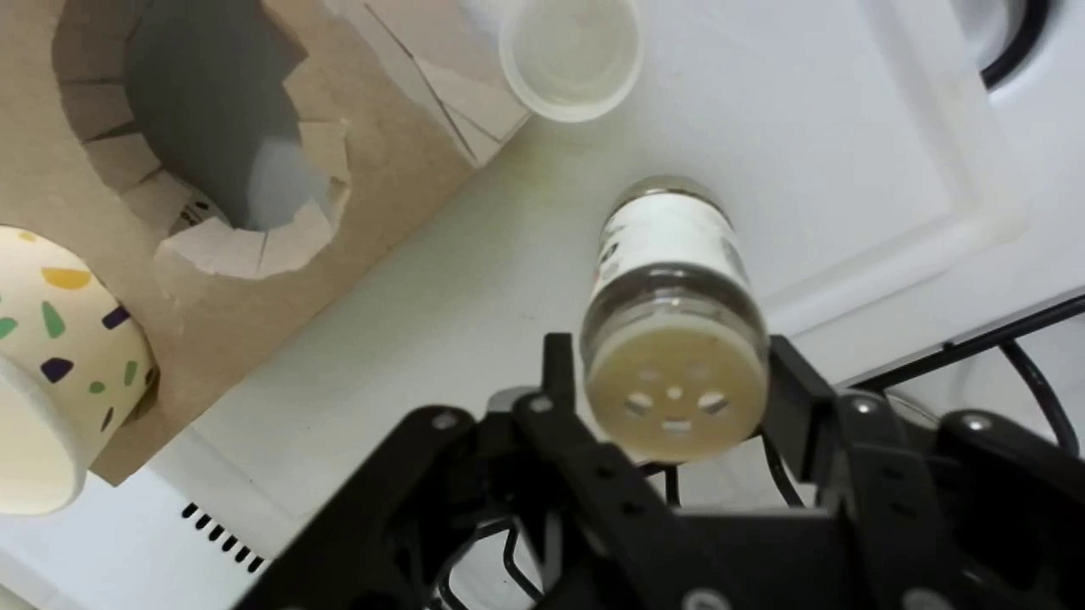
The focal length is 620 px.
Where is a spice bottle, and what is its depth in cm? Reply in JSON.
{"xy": [675, 318], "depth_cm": 14.1}
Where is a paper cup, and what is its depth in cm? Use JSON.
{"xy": [80, 338], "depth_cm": 18.4}
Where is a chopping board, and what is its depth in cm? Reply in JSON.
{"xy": [475, 288], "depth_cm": 26.4}
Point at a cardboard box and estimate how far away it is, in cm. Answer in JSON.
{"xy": [372, 220], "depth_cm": 17.3}
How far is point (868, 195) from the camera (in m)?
0.216
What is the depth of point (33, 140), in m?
0.174
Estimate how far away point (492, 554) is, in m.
0.452
